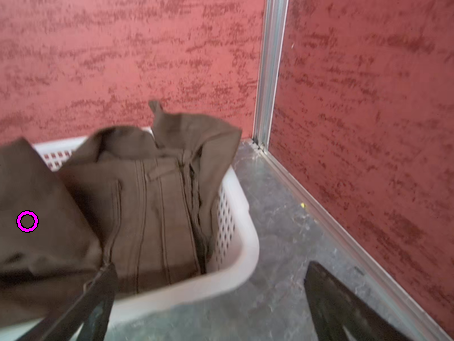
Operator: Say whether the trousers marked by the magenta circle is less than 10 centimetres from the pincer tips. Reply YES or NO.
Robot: NO
